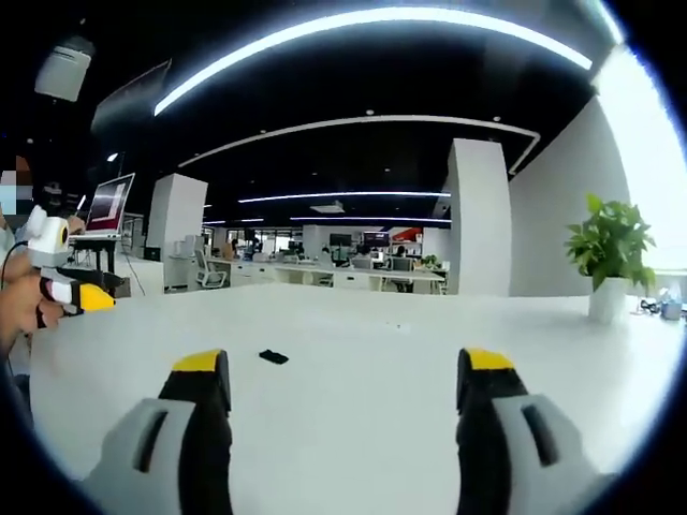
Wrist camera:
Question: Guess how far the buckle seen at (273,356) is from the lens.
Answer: 11.6 inches.

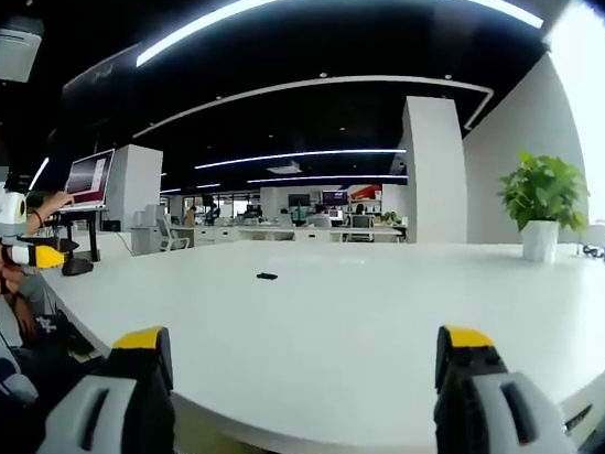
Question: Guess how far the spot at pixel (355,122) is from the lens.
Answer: 135.9 inches.

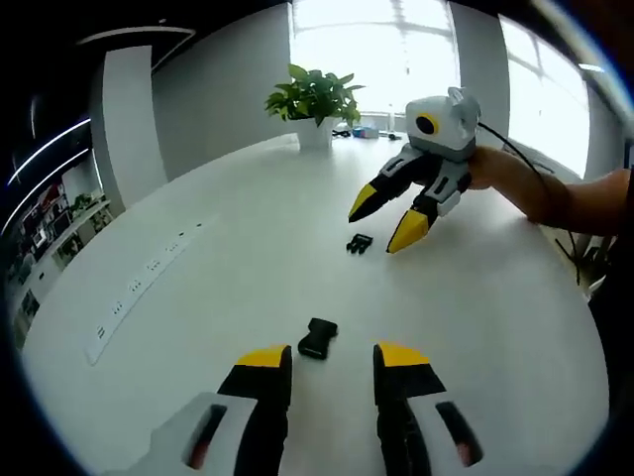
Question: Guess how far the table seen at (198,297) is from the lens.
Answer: 6.9 inches.

